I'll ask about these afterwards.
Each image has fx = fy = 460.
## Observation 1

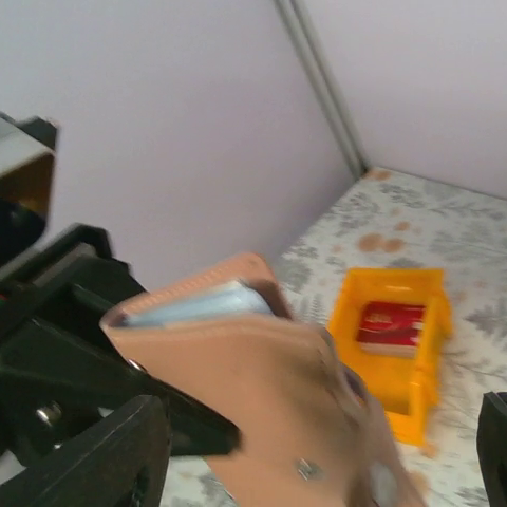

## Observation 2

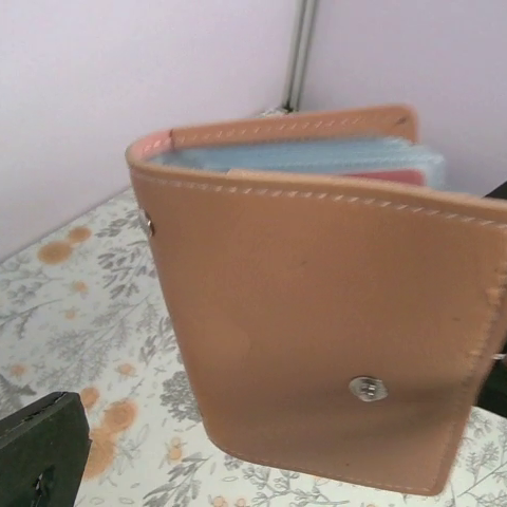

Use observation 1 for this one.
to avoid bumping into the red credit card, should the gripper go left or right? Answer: left
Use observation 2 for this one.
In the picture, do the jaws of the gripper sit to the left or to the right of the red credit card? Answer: left
